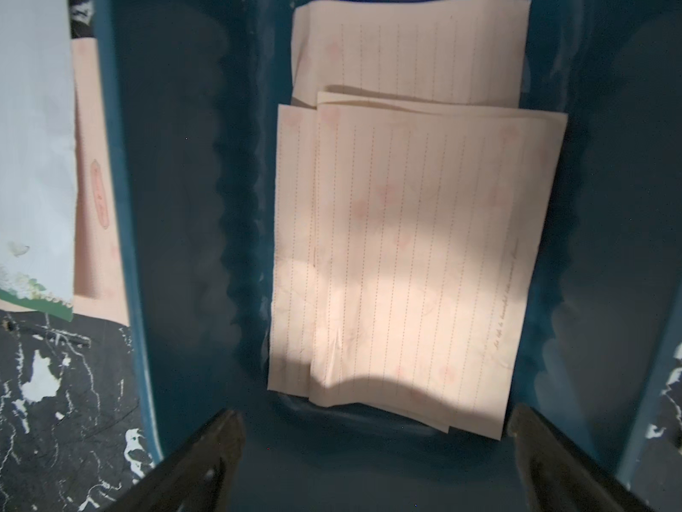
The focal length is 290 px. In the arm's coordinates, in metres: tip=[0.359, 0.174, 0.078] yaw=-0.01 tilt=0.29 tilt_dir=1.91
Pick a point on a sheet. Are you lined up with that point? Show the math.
Sheet: at (445, 50)
Spot straight below the gripper: (389, 344)
Gap right in the picture ≈ 0.022 m
Gap up in the picture ≈ 0.125 m
Picture right, in the arm's axes = (cos(yaw), sin(yaw)) = (cos(-0.01), sin(-0.01)) = (1.000, -0.010)
Picture up, in the arm's axes = (-sin(yaw), cos(yaw)) = (0.010, 1.000)
Move = gap right × picture right + gap up × picture up = 0.022 × (1.000, -0.010) + 0.125 × (0.010, 1.000) = (0.023, 0.125) m
Goal = tip + move = (0.359, 0.174) + (0.023, 0.125) = (0.382, 0.299) m
Distance to move = √(0.023² + 0.125²) = 0.127 m
Lined up (within 0.02 m)? 0.127 ≥ 0.02, so no
